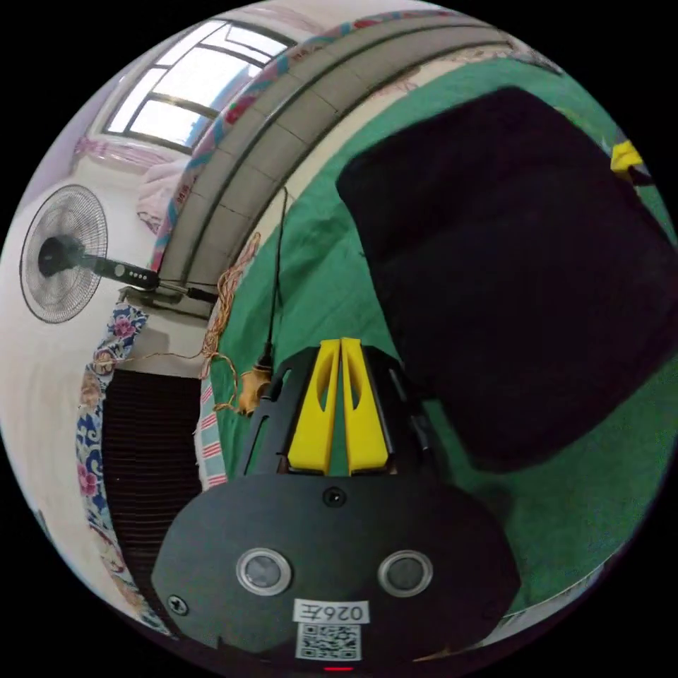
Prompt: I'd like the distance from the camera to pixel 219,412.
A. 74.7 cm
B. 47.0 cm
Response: B. 47.0 cm

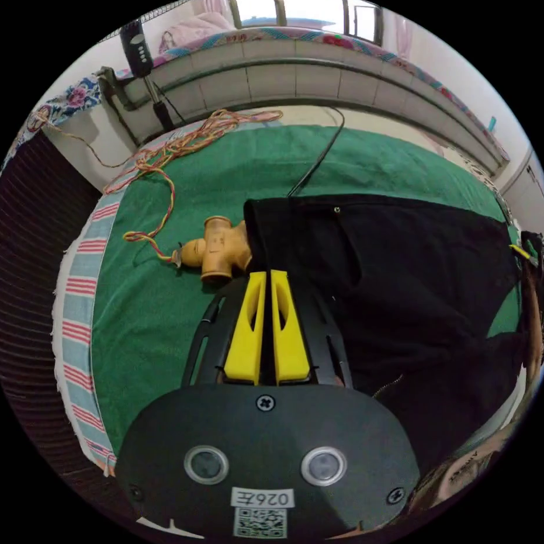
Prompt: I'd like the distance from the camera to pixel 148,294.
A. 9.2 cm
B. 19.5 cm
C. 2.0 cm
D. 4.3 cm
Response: B. 19.5 cm

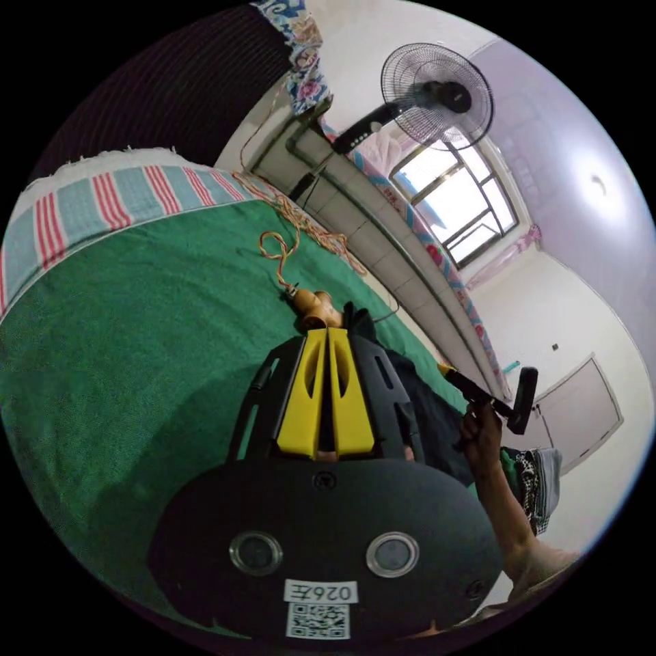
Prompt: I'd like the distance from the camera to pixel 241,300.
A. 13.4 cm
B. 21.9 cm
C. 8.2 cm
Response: B. 21.9 cm

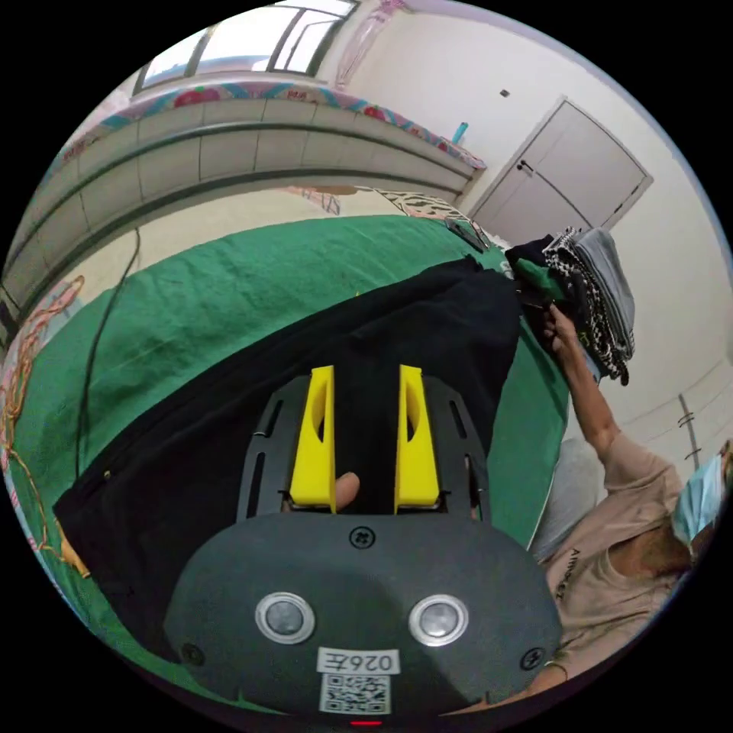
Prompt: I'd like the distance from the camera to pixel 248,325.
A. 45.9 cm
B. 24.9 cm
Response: B. 24.9 cm

